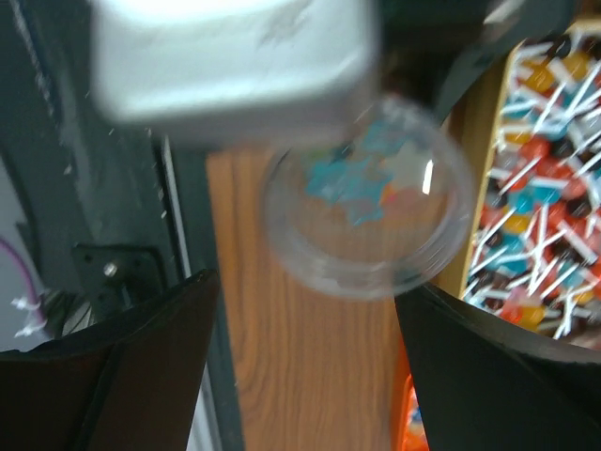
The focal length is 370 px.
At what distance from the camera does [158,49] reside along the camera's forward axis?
5.0cm

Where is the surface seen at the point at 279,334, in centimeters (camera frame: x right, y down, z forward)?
(-2.5, 8.9, 31.8)

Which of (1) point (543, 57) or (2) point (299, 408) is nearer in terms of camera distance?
(1) point (543, 57)

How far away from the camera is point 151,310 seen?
3.85 inches

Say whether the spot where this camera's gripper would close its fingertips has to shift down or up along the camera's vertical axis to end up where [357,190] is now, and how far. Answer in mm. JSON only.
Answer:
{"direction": "up", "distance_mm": 36}

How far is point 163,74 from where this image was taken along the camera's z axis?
51 millimetres

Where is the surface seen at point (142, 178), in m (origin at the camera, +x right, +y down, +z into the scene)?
(-0.113, -0.036, 0.251)

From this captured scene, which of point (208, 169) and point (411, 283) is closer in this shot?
point (411, 283)

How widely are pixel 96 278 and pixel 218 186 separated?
0.139 m

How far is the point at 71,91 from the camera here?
0.735ft

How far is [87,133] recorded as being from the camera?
238 mm

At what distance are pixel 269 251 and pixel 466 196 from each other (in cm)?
18.1

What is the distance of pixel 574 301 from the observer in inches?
9.53

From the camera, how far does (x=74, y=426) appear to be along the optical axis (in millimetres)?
62

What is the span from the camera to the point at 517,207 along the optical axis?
0.216m

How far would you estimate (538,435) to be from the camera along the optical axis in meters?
0.061

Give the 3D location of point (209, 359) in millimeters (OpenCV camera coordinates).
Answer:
(-100, 130, 375)

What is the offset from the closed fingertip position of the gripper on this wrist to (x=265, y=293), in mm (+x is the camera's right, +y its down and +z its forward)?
(-33, 32, 146)

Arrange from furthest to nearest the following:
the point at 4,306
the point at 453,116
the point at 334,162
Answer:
the point at 4,306, the point at 453,116, the point at 334,162

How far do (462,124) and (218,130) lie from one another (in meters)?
0.184

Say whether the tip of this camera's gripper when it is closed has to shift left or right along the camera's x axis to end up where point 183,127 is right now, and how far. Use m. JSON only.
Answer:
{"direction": "left", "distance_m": 0.019}

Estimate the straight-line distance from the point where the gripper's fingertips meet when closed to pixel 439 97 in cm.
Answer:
9.2

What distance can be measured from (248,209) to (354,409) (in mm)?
231

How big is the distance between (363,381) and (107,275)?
239 millimetres

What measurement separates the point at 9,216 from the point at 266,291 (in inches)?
8.03

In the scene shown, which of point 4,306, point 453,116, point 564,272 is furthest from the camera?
point 4,306

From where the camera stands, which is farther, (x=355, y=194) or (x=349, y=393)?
(x=349, y=393)
